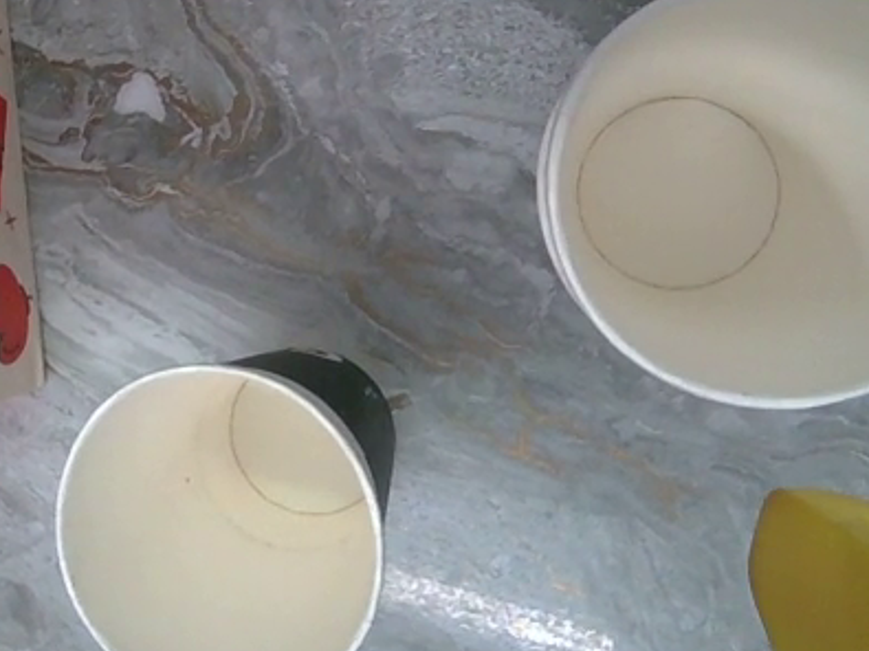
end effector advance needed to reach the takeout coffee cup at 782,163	17 cm
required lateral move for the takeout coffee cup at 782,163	Right
